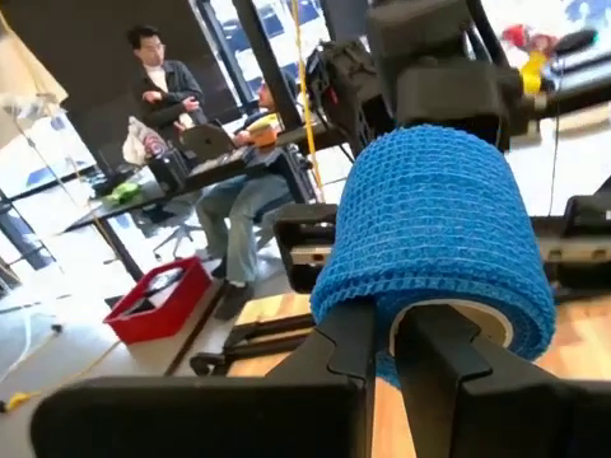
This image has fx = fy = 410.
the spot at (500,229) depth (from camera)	9 cm
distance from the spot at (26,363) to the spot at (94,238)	118 cm
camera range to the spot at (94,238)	371 cm
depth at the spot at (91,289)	353 cm
